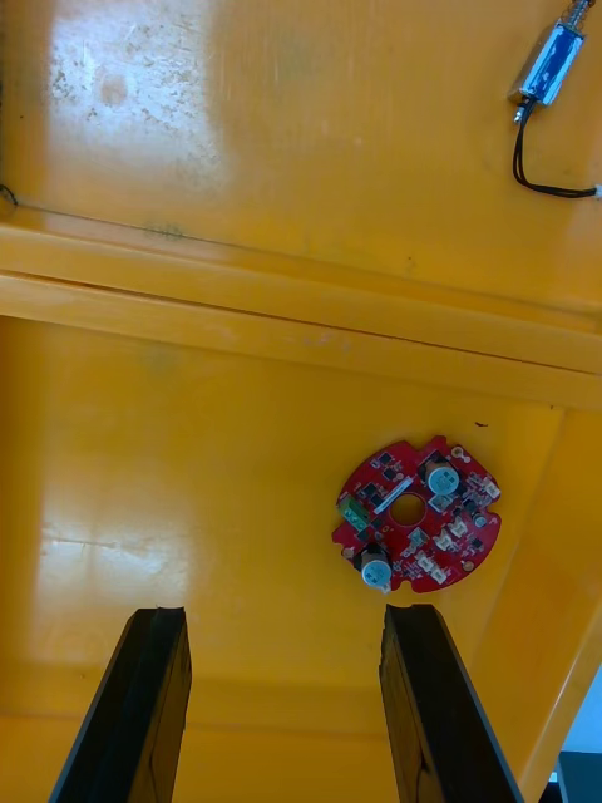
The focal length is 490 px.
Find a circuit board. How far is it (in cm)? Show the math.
Pixel: (454, 528)
Edges: (362, 573), (475, 460)
Span in pixels = √((475 - 362)² + (573 - 460)²) = 160 px
Real span ≈ 8.7 cm
Depth = focal length × real span / span in pixels = 490 × 8.7 / 160 = 26.6 cm
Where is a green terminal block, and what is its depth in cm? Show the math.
Pixel: (350, 508)
Edges: (342, 500), (367, 525)
Span in pixels = √((367 - 342)² + (525 - 500)²) = 35 px
Real span ≈ 1.9 cm
Depth = focal length × real span / span in pixels = 490 × 1.9 / 35 = 26.6 cm
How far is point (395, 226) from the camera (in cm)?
23.6
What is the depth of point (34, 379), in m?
0.248
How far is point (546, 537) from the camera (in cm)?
27.9
